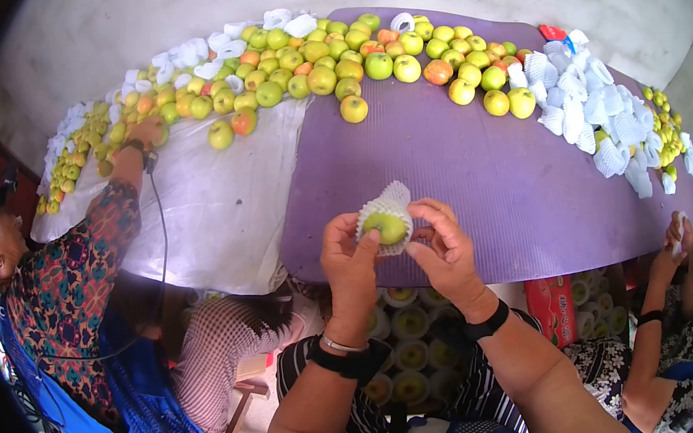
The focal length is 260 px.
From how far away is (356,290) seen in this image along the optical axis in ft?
0.914

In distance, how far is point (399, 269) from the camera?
0.395 meters

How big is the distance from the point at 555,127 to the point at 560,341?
0.580 m

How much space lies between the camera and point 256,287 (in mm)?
372

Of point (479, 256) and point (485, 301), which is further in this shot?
point (479, 256)

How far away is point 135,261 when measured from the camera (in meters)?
0.462

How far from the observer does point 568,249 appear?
1.156 ft

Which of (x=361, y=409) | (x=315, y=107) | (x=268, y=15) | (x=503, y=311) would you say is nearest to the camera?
(x=503, y=311)

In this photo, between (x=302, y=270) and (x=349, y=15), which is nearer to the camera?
(x=302, y=270)

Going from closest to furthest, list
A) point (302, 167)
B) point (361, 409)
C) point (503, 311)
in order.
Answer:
point (503, 311) < point (361, 409) < point (302, 167)

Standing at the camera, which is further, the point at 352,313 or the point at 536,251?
the point at 536,251

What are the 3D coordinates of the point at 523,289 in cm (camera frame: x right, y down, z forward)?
(61.6, 26.6, 73.5)

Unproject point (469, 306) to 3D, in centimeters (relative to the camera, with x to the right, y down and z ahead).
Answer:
(14.7, 11.0, 27.4)

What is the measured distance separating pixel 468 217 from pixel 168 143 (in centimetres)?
74.1

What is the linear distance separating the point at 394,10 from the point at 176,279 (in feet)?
3.065

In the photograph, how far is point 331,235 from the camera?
31.0 centimetres

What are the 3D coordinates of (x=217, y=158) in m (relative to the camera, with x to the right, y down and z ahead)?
(-0.296, -0.128, 0.531)

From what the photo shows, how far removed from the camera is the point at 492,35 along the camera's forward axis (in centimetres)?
59.1

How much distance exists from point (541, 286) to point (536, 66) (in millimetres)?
643

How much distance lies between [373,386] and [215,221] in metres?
0.462

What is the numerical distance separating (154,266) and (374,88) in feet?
2.084

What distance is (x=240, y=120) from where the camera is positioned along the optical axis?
518 mm

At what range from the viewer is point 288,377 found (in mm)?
319
